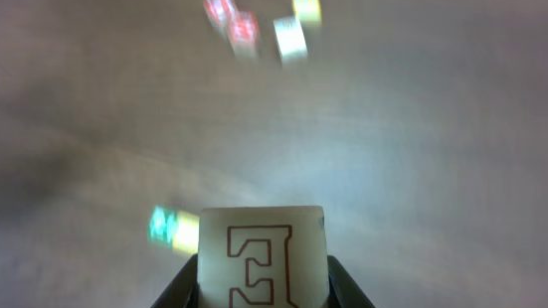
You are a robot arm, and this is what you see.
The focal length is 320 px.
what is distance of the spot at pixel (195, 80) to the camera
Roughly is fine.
40 centimetres
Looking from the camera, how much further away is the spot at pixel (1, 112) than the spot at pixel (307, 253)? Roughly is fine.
33 centimetres
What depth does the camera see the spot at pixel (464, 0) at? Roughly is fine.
40 centimetres
